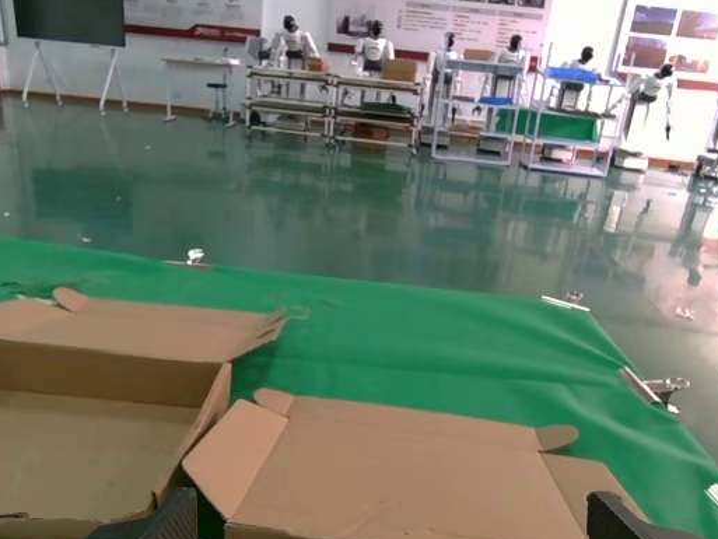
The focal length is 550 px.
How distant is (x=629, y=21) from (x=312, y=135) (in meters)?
3.926

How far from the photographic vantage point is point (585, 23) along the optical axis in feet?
21.007

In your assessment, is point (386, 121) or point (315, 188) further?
point (386, 121)

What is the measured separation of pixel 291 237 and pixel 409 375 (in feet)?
10.110

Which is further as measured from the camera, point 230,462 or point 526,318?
point 526,318

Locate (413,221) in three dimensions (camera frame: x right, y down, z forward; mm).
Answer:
(423, -368, 4262)

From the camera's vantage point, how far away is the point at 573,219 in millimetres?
4696

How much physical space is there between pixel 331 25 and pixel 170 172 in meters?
3.260

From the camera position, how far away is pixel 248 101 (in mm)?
6847

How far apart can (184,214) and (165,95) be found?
3932mm

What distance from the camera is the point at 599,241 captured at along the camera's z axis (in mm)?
4296

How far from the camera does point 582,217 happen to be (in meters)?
4.767

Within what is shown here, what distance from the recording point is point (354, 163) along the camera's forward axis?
5.912m

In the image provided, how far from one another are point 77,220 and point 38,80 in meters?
4.748

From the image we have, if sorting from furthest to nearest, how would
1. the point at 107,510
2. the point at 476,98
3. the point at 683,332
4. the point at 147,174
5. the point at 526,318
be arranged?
the point at 476,98, the point at 147,174, the point at 683,332, the point at 526,318, the point at 107,510

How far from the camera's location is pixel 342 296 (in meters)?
0.823

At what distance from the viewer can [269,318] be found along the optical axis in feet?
2.334

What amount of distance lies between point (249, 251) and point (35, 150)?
2.945m

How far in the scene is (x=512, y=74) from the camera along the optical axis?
6413mm

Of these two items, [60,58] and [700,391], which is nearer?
[700,391]

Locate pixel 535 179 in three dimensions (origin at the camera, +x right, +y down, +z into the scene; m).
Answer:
(1.914, -0.972, 5.944)

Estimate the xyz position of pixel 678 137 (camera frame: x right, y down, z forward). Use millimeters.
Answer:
(3817, -1574, 6498)

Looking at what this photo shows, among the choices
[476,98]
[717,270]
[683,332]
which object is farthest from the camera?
[476,98]
